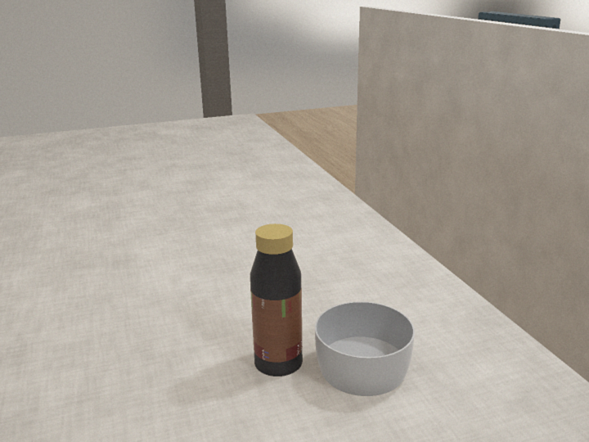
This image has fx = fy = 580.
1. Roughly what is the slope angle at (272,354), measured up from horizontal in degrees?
90
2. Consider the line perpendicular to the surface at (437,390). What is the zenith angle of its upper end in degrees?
0
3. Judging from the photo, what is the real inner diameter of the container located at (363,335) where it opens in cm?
8
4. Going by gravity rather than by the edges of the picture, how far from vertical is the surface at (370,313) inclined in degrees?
2
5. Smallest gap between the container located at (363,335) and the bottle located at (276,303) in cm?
1
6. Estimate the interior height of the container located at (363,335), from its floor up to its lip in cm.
4
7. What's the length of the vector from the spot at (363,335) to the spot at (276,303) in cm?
11
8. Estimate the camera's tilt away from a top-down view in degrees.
66
